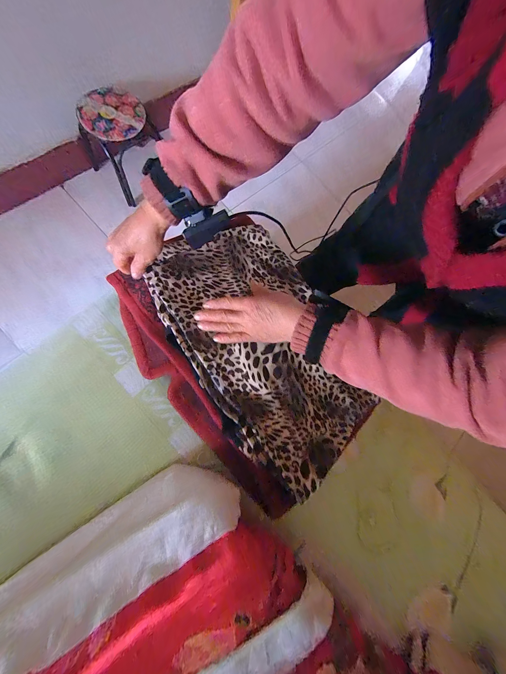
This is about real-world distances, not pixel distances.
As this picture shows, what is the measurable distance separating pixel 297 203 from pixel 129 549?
52.21 inches

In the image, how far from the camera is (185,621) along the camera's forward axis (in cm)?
29.9

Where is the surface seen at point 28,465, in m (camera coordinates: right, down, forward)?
(-0.349, 0.200, 0.374)

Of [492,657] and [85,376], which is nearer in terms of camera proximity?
[85,376]

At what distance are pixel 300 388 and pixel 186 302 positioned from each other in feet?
0.829

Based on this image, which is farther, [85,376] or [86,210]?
[86,210]

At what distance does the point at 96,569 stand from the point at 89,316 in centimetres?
38.8

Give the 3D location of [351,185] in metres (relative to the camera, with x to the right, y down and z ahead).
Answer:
(0.474, -0.732, 1.161)

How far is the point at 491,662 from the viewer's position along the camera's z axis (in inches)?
17.99

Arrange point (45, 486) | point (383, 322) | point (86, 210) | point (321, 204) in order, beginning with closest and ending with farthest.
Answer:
1. point (383, 322)
2. point (45, 486)
3. point (86, 210)
4. point (321, 204)

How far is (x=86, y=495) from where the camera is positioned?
14.93 inches

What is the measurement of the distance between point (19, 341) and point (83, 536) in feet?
2.501

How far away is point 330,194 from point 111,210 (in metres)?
1.012

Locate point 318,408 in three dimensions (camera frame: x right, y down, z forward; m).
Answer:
(0.118, 0.129, 0.433)

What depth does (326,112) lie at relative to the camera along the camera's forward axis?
24.0 centimetres

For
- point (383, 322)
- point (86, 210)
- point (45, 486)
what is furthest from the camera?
point (86, 210)

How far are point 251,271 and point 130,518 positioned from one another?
439 millimetres

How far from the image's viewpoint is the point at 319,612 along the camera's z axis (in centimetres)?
36.3

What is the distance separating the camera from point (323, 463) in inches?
15.76

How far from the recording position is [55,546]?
354 mm

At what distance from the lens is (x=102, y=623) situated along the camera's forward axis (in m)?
0.274

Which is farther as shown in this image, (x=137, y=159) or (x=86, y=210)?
(x=86, y=210)

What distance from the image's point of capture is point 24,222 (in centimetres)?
91.7
